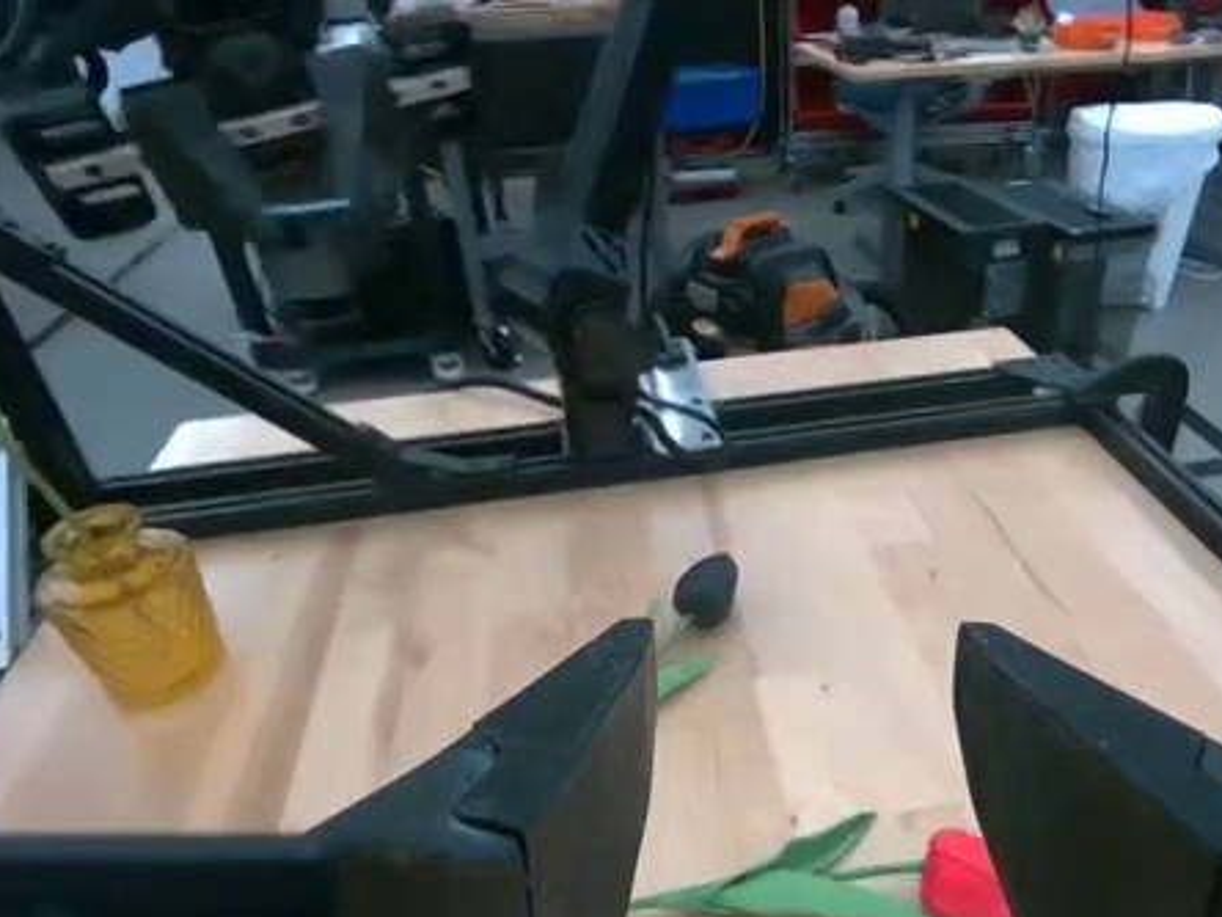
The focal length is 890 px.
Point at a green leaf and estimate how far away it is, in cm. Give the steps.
Pixel: (783, 893)
Endpoints: (726, 888), (923, 911)
Span in pixels = √((923 - 726)² + (911 - 888)²) = 198 px
Physical span ≈ 8.0 cm
Distance from the camera = focal length × physical span / span in pixels = 890 × 8.0 / 198 = 36.0 cm
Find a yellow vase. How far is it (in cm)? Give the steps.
Pixel: (122, 582)
Endpoints: (84, 513), (176, 698)
Span in pixels = √((176 - 84)² + (698 - 513)²) = 207 px
Physical span ≈ 10.9 cm
Distance from the camera = focal length × physical span / span in pixels = 890 × 10.9 / 207 = 46.9 cm
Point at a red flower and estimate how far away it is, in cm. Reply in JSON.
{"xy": [964, 907], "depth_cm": 34.9}
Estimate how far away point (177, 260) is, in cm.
350.0
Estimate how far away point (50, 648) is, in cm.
52.7
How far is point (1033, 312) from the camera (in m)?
2.21
